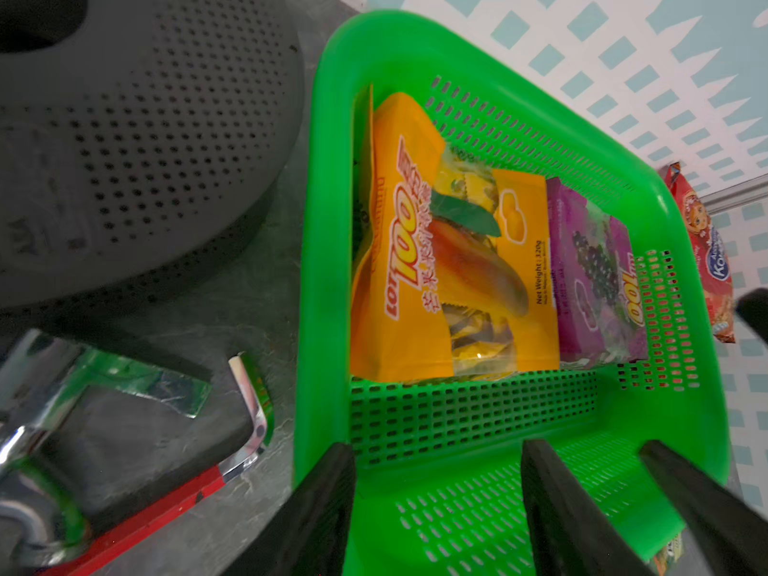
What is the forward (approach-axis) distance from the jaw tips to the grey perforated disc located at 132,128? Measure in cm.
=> ~6.2cm
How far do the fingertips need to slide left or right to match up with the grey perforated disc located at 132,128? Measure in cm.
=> Left 10.6cm
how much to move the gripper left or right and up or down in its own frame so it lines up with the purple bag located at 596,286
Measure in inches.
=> Right 5.6in, down 1.7in
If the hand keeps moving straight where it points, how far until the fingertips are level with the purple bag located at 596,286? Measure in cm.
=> ~18.3cm
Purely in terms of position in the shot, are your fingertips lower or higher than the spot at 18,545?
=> Higher
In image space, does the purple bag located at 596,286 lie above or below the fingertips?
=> Above
